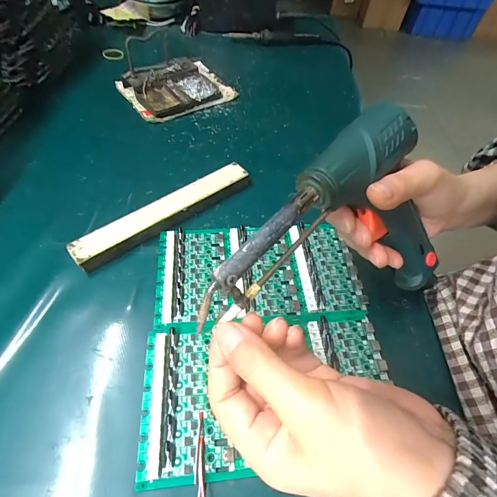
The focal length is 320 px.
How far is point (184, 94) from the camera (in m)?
0.470
